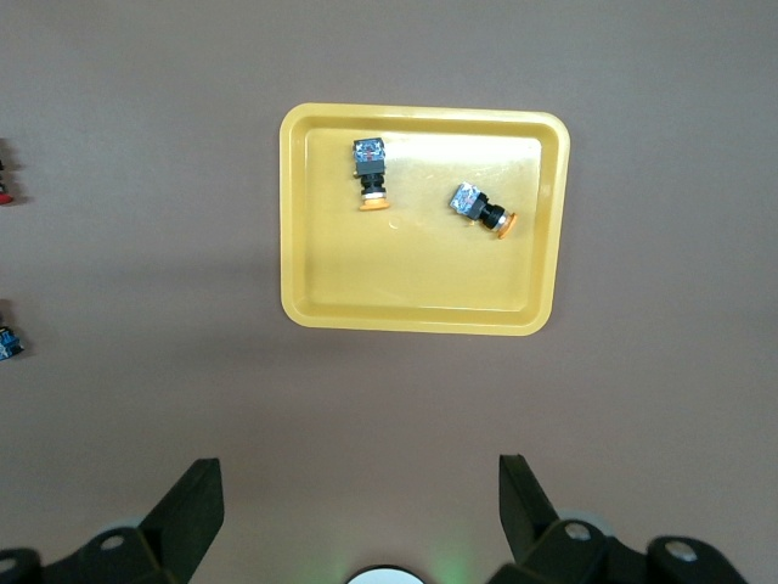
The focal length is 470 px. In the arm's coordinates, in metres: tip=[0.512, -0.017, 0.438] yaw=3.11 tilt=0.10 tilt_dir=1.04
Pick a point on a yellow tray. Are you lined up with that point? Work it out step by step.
Yellow tray: at (409, 267)
Going straight down, the gripper lands at: (396, 270)
Gap right in the image ≈ 0.016 m
Gap up in the image ≈ 0.004 m
Image right, in the arm's axes = (cos(yaw), sin(yaw)) = (cos(3.11), sin(3.11)) = (-1.000, 0.032)
Image up, in the arm's axes = (-sin(yaw), cos(yaw)) = (-0.032, -1.000)
Move = gap right × image right + gap up × image up = 0.016 × (-1.000, 0.032) + 0.004 × (-0.032, -1.000) = (-0.016, -0.003) m
Target = tip + move = (0.512, -0.017) + (-0.016, -0.003) = (0.496, -0.020) m
Distance to move = √((-0.016)² + (-0.003)²) = 0.016 m
Lined up (within 0.02 m)? 0.016 < 0.02, so yes
